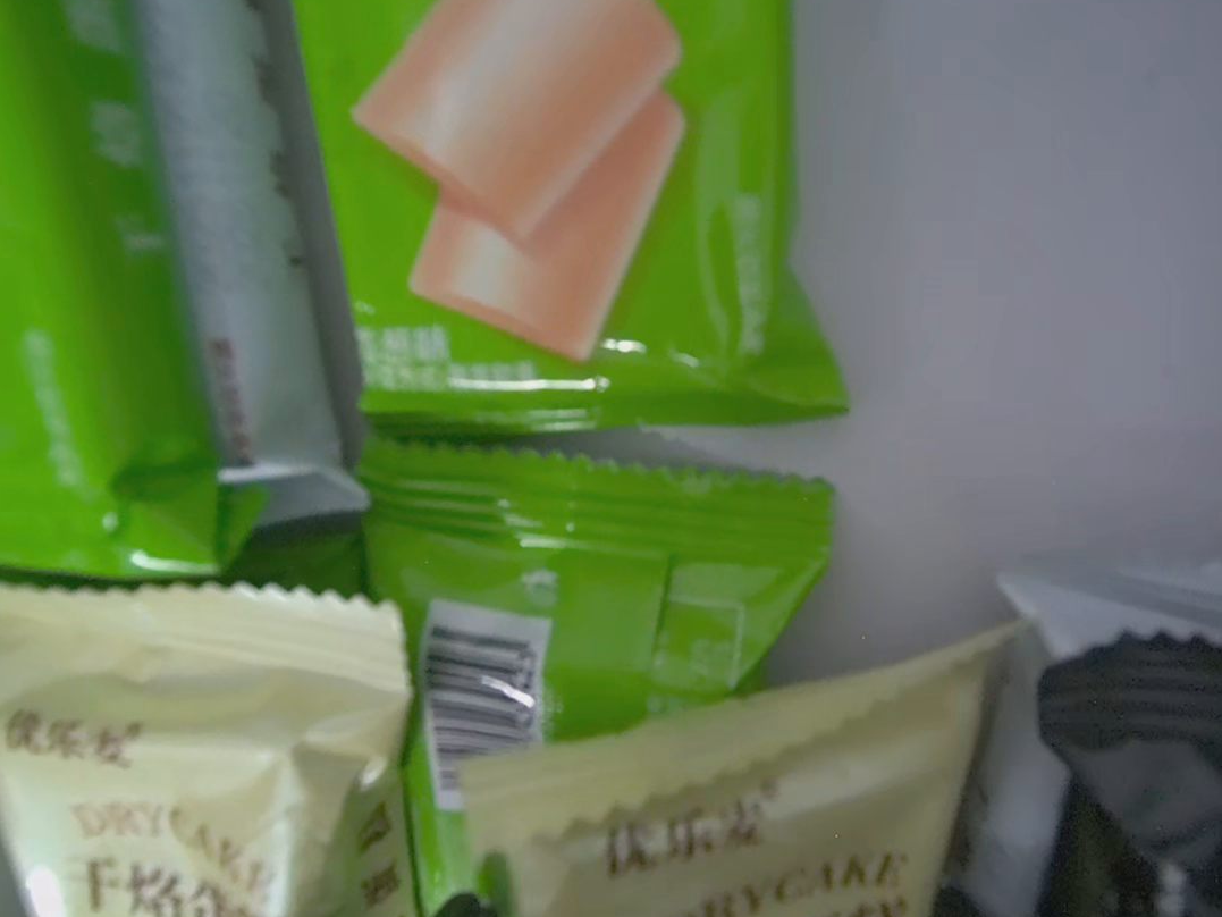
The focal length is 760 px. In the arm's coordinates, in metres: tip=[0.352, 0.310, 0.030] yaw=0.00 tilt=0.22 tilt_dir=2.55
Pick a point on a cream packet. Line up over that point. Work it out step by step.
Cream packet: at (729, 905)
Going straight down, the gripper lands at: (714, 892)
Offset right in the picture ~ 0.005 m
Offset up in the picture ~ 0.018 m
Picture right, in the arm's axes = (cos(yaw), sin(yaw)) = (cos(0.00), sin(0.00)) = (1.000, 0.000)
Picture up, in the arm's axes = (-sin(yaw), cos(yaw)) = (0.000, 1.000)
Move = offset right * picture right + offset up * picture up = 0.005 * (1.000, 0.000) + 0.018 * (0.000, 1.000) = (0.005, 0.018) m
Goal = tip + move = (0.352, 0.310) + (0.005, 0.018) = (0.357, 0.328) m
Distance to move = sqrt(0.005**2 + 0.018**2) = 0.019 m
Lined up before moving (within 0.02 m)? 0.019 < 0.02, so yes
